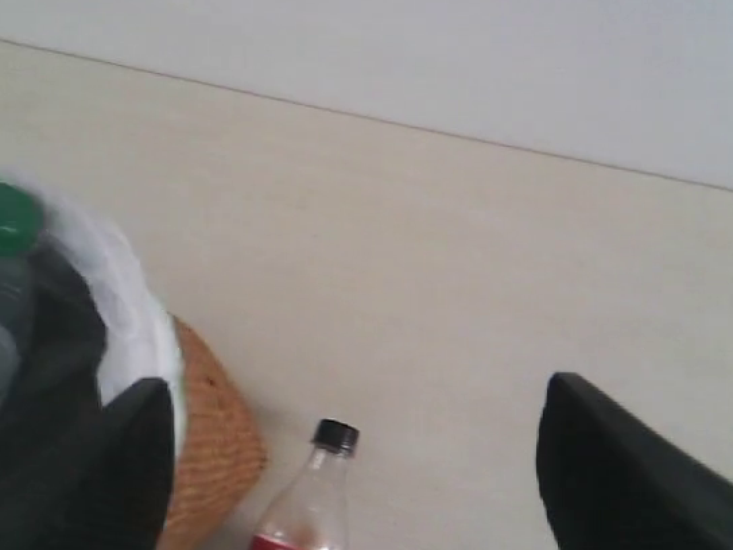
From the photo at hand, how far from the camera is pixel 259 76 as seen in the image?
608mm

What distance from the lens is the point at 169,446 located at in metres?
0.117

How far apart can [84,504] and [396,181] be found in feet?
1.703

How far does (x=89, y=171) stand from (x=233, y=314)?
0.672ft

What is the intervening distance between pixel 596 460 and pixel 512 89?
0.472m

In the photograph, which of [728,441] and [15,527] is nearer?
[15,527]

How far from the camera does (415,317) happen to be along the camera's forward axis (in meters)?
0.537

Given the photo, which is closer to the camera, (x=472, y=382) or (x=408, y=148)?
(x=472, y=382)

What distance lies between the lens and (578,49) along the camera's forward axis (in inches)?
18.55

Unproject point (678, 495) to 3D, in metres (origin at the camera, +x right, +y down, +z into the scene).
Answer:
(0.037, 0.026, 0.081)

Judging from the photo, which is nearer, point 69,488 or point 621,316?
point 69,488

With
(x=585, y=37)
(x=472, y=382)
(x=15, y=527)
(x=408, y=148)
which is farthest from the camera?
(x=408, y=148)

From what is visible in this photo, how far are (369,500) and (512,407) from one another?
0.412ft

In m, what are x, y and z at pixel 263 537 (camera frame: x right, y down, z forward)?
(-0.066, 0.168, 0.436)

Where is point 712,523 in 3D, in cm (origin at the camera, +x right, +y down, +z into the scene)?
(3.7, 2.7, 7.4)

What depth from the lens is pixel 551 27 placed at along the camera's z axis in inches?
18.09

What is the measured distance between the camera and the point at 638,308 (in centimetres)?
52.9

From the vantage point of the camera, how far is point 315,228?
0.574 meters

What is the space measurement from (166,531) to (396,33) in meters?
0.376

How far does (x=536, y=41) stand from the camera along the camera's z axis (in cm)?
47.5

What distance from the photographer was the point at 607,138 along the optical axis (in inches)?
21.75

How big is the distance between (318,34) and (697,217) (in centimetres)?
34.6

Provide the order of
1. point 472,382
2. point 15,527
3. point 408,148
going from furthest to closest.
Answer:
point 408,148 → point 472,382 → point 15,527
